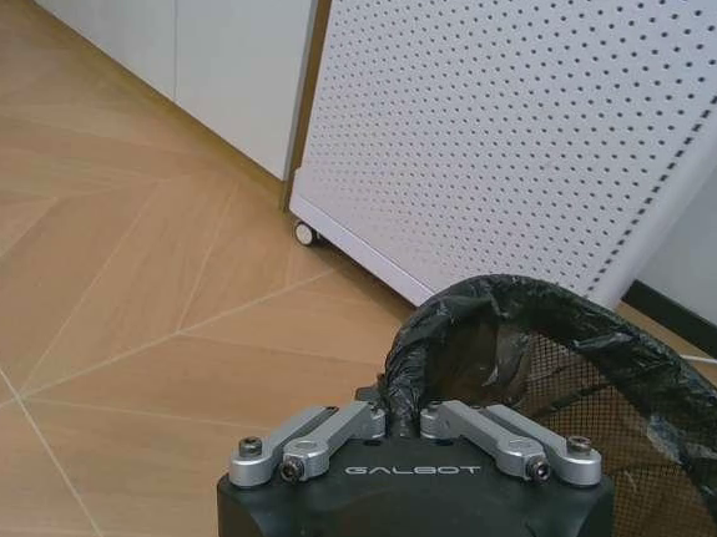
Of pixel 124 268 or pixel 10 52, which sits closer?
pixel 124 268

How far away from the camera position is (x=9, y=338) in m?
0.628

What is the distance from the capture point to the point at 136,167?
1.040 meters

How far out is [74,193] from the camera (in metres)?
0.915

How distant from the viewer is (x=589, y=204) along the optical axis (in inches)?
22.03

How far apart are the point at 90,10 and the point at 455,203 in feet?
3.880

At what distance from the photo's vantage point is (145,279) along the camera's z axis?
2.537 ft

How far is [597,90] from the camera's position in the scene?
51.9cm

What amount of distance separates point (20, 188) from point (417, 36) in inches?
29.07

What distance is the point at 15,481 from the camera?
0.488 meters

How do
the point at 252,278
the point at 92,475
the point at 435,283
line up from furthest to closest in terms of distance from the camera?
the point at 252,278 → the point at 435,283 → the point at 92,475

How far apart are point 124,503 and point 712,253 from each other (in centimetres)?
106.8

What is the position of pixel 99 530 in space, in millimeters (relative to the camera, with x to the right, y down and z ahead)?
(-250, 253, 469)

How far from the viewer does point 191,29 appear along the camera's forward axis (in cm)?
103.2

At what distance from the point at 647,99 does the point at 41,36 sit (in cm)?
168.4

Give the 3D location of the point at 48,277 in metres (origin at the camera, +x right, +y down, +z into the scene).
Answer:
(-0.456, 0.013, 0.730)

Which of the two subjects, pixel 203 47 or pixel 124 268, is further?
pixel 203 47

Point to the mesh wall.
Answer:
(620,464)
